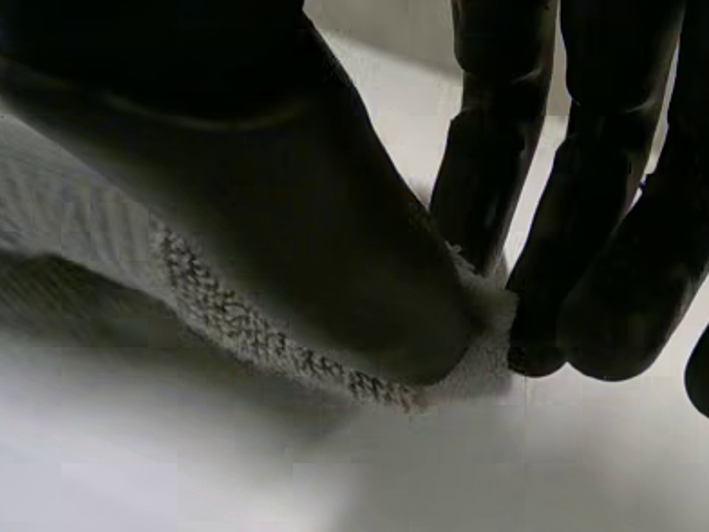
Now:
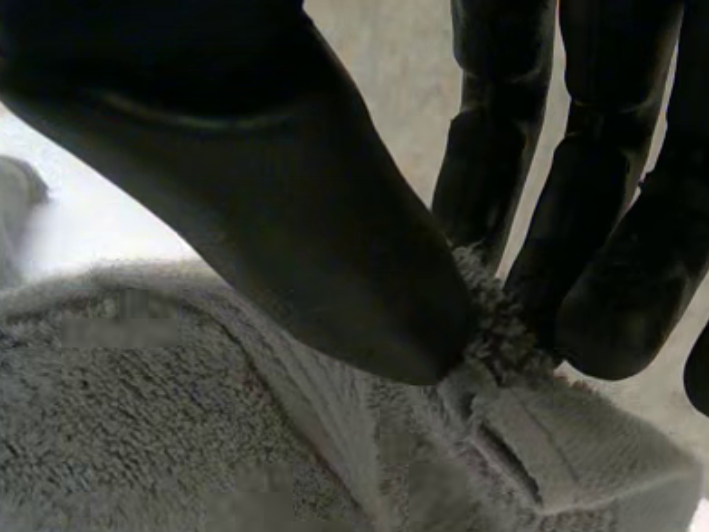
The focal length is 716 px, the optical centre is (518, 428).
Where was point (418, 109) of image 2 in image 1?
out of view
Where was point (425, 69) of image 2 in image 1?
out of view
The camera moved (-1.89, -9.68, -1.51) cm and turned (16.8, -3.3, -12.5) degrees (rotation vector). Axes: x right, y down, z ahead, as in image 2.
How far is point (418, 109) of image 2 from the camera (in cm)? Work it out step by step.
Match in image 1: out of view, so can't triangulate
Estimated depth: about 72.3 cm
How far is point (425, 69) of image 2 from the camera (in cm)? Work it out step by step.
Match in image 1: out of view, so can't triangulate
Estimated depth: about 71.2 cm
